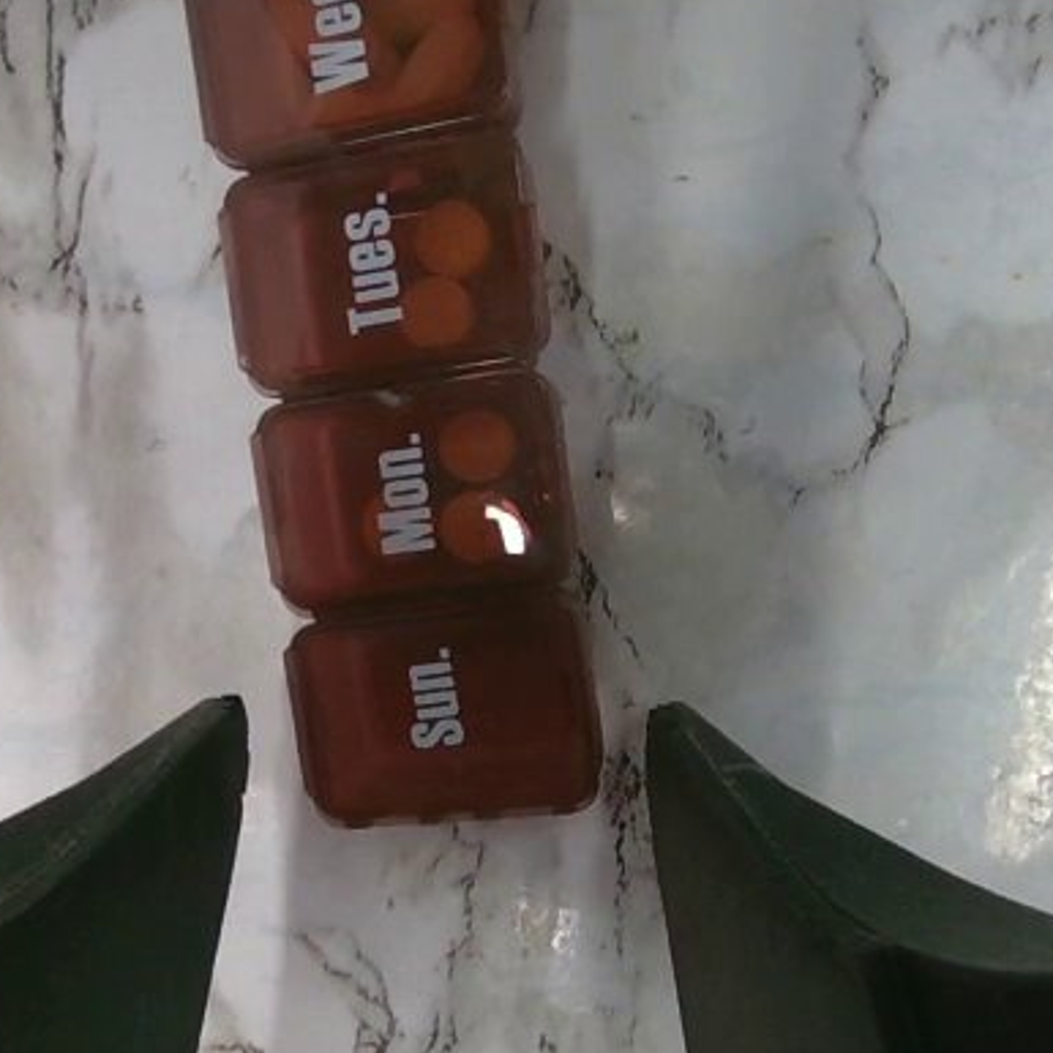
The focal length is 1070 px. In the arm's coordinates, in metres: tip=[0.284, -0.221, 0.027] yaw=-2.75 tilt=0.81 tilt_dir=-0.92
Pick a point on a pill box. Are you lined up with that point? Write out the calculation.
Pill box: at (339, 34)
Where the gripper would land if lowered straight down: (444, 725)
Offset right in the image ≈ -0.008 m
Offset up in the image ≈ 0.089 m
Image right, in the arm's axes = (cos(yaw), sin(yaw)) = (cos(-2.75), sin(-2.75)) = (-0.924, -0.382)
Image up, in the arm's axes = (-sin(yaw), cos(yaw)) = (0.382, -0.924)
Move = offset right · image right + offset up · image up = -0.008 · (-0.924, -0.382) + 0.089 · (0.382, -0.924) = (0.041, -0.079) m
Target = tip + move = (0.284, -0.221) + (0.041, -0.079) = (0.325, -0.300) m
Distance to move = √(0.041² + (-0.079)²) = 0.089 m
Lined up (within 0.02 m)? 0.089 ≥ 0.02, so no
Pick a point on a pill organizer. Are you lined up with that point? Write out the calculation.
Pill organizer: at (383, 249)
Where the gripper would land if lowered straight down: (444, 725)
Offset right in the image ≈ -0.003 m
Offset up in the image ≈ 0.063 m
Image right, in the arm's axes = (cos(yaw), sin(yaw)) = (cos(-2.75), sin(-2.75)) = (-0.924, -0.382)
Image up, in the arm's axes = (-sin(yaw), cos(yaw)) = (0.382, -0.924)
Move = offset right · image right + offset up · image up = -0.003 · (-0.924, -0.382) + 0.063 · (0.382, -0.924) = (0.027, -0.057) m
Target = tip + move = (0.284, -0.221) + (0.027, -0.057) = (0.311, -0.278) m
Distance to move = √(0.027² + (-0.057)²) = 0.063 m
Lined up (within 0.02 m)? 0.063 ≥ 0.02, so no
